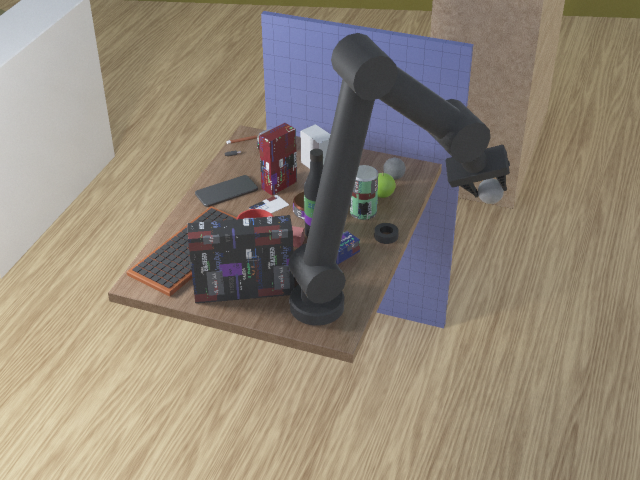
depth at the can near column 365, row 193 = 7.8 ft
the ball near column 394, row 168 z distance from camera = 8.3 ft
which farther the box near column 241, row 258 or the surface at column 38, row 416 = The surface at column 38, row 416
the surface at column 363, row 219 distance to camera = 8.0 ft
Distance (the ball near column 394, row 168, the box near column 241, row 258) = 1.9 ft
